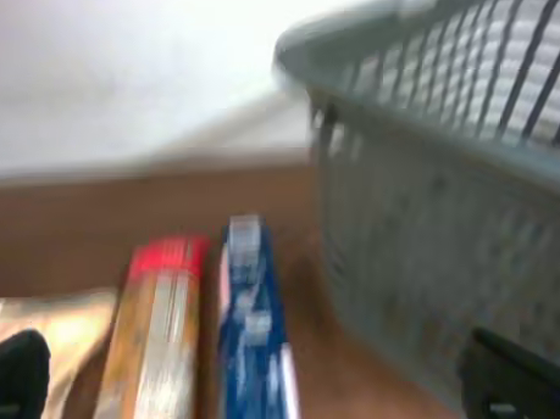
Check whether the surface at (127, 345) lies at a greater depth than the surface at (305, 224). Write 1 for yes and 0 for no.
0
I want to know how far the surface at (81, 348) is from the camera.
38.4 cm.
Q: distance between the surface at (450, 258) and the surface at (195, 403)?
They're about 24.9 cm apart.
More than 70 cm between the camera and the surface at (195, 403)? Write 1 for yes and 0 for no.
0
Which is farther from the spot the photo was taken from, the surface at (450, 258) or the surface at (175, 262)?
The surface at (175, 262) lies farther out.
